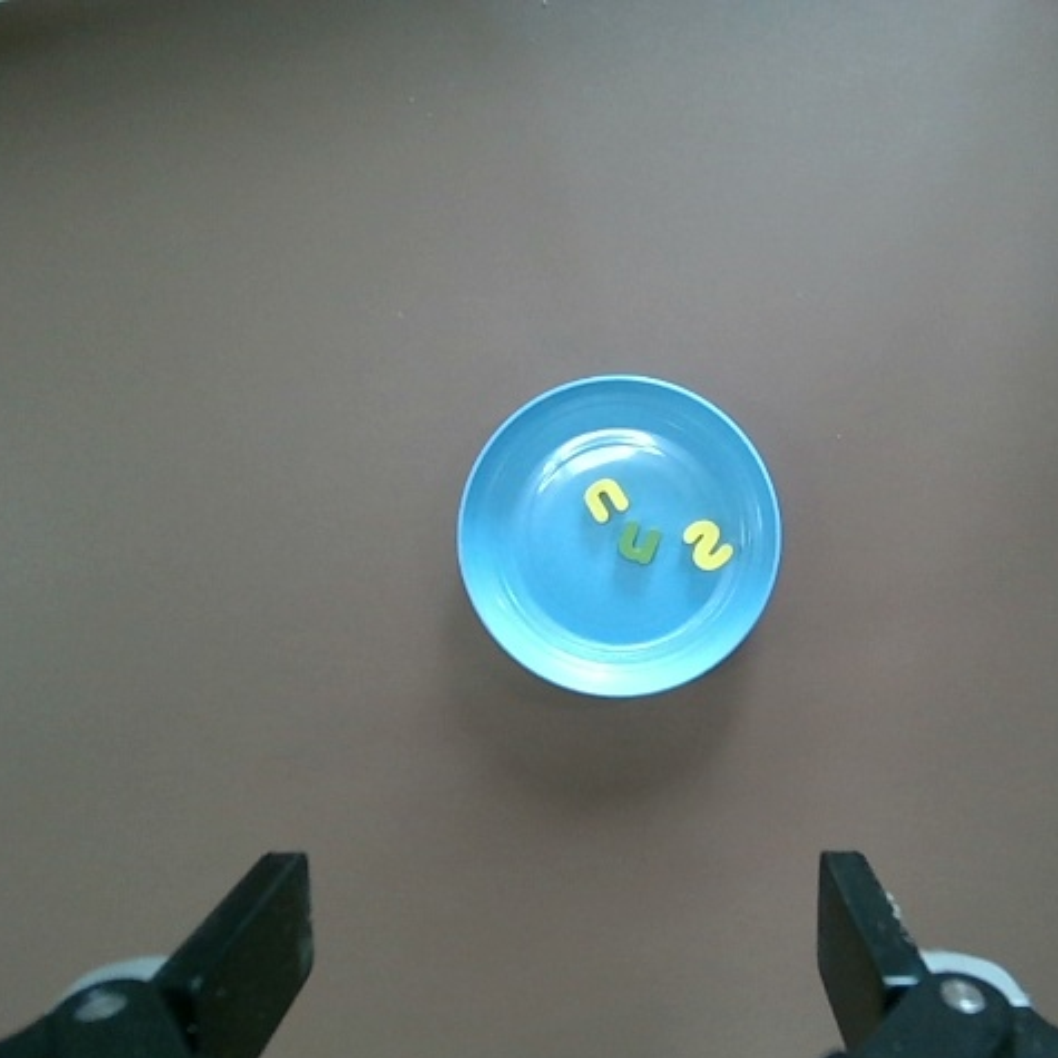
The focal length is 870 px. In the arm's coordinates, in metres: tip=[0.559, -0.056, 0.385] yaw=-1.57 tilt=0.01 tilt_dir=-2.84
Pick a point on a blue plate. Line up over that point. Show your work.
Blue plate: at (611, 600)
Spot straight below the gripper: (603, 580)
Error right in the image ~ 0.004 m
Error up in the image ~ -0.013 m
Image right, in the arm's axes = (cos(yaw), sin(yaw)) = (cos(-1.57), sin(-1.57)) = (0.001, -1.000)
Image up, in the arm's axes = (-sin(yaw), cos(yaw)) = (1.000, 0.001)
Move = error right * image right + error up * image up = 0.004 * (0.001, -1.000) + (-0.013) * (1.000, 0.001) = (-0.013, -0.004) m
New position = tip + move = (0.559, -0.056) + (-0.013, -0.004) = (0.546, -0.060) m
Distance to move = sqrt((-0.013)**2 + (-0.004)**2) = 0.014 m
Lined up to begin with (within 0.02 m)? 0.014 < 0.02, so yes
